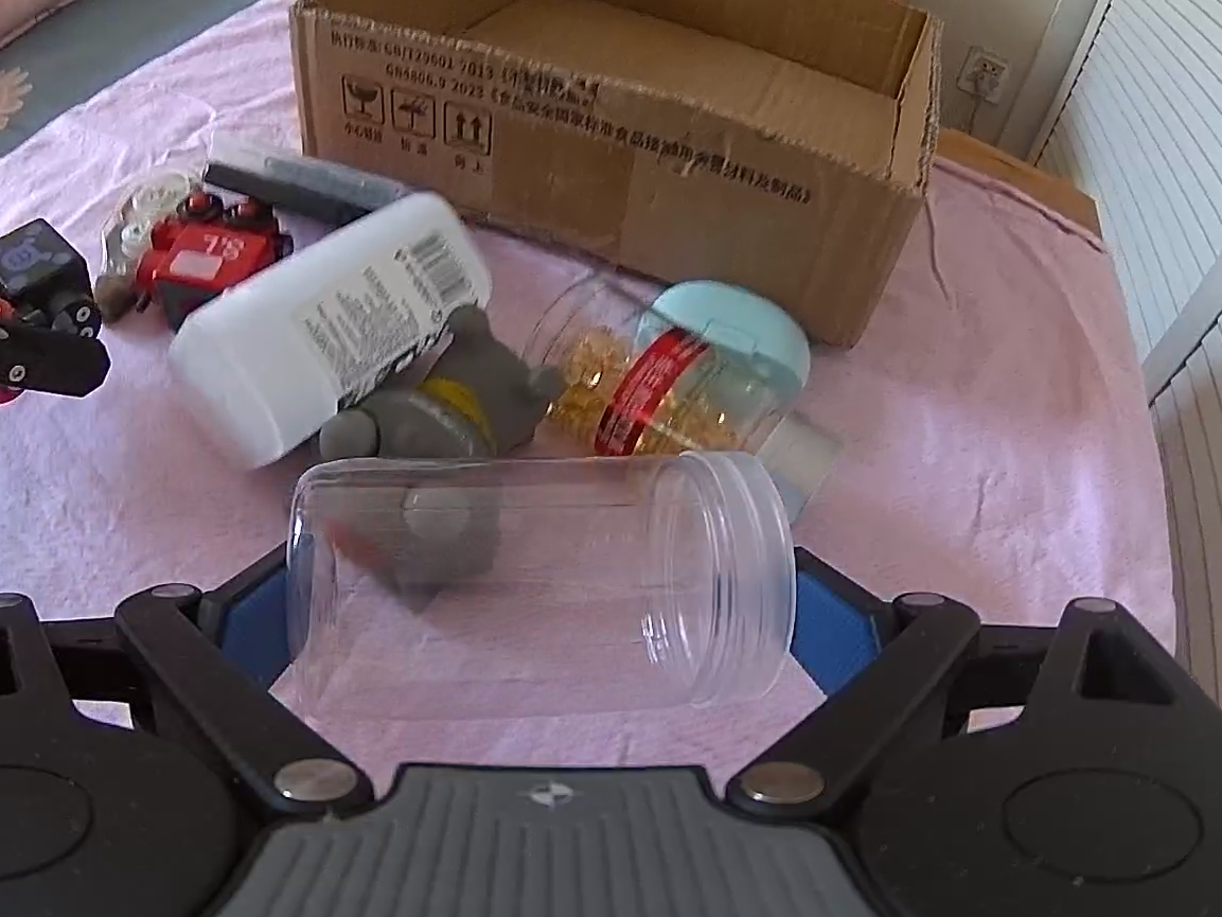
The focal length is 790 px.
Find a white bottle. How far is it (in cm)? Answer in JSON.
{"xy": [298, 342], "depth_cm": 18.9}
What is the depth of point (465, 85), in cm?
27.5
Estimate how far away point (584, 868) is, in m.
0.048
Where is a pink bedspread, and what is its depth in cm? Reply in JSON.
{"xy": [998, 472], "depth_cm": 25.6}
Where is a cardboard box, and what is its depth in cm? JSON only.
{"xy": [662, 103], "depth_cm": 24.7}
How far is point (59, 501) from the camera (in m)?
0.210
